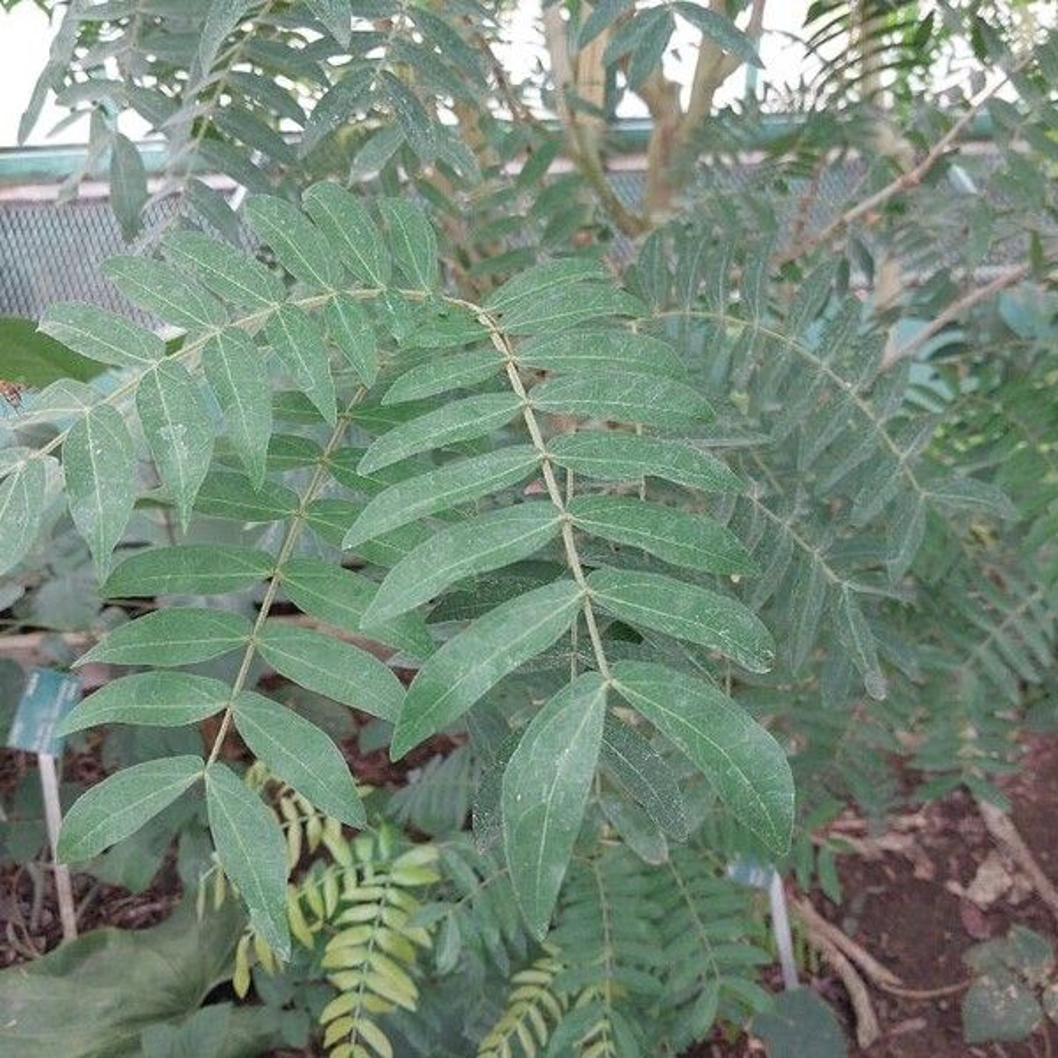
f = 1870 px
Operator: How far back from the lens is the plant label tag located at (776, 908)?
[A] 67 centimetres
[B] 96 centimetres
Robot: [B] 96 centimetres
